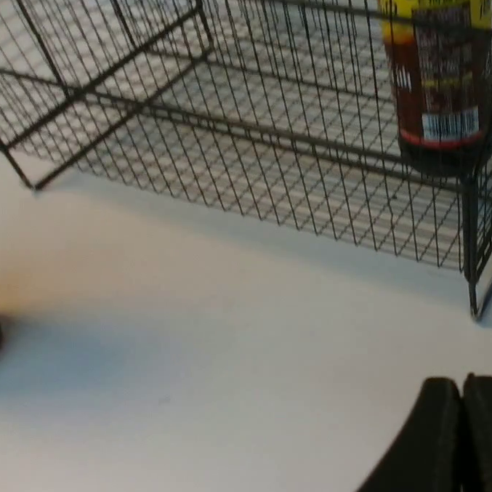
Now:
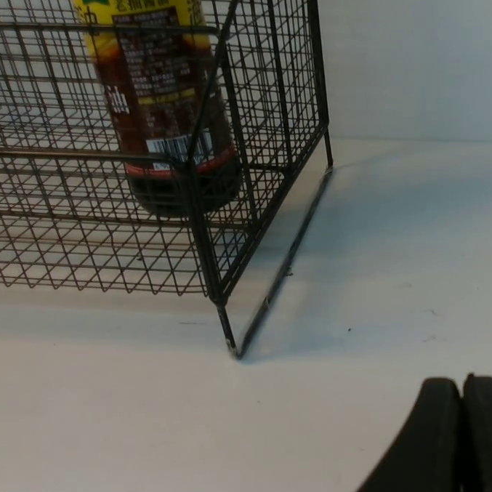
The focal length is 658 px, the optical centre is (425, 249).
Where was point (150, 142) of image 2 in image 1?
[425, 116]
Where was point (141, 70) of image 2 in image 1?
[429, 55]
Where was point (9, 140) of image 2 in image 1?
[284, 54]
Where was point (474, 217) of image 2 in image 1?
out of view
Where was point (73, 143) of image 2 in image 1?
[337, 65]
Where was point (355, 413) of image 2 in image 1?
out of view
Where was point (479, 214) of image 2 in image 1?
out of view
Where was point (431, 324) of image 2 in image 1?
out of view
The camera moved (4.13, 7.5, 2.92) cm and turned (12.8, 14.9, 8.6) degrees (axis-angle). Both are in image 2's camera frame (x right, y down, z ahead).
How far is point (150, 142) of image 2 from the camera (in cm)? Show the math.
In image 1: (425, 116)
Lens distortion: small
Corrected for the turn = (425, 116) rotated by (-12.8, -14.9, -8.6) degrees = (242, 278)
Shift in y = 278 - 142 = 136 px
Pixels from centre = 278 - 249 = 29 px
Depth = (focal length · move down - pixels from centre · move ahead) / shift = (658 · 7.5 - 29 · 2.92) / 136 = (4935 - 84.68) / 136 = 4850.32 / 136 = 35.7 cm
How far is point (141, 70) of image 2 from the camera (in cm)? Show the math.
In image 1: (429, 55)
Lens distortion: small
Corrected for the turn = (429, 55) rotated by (-12.8, -14.9, -8.6) degrees = (239, 218)
Shift in y = 218 - 70 = 148 px
Pixels from centre = 218 - 249 = -31 px
Depth = (focal length · move down - pixels from centre · move ahead) / shift = (658 · 7.5 - (-31) · 2.92) / 148 = (4935 - (-90.52)) / 148 = 5025.52 / 148 = 34.0 cm
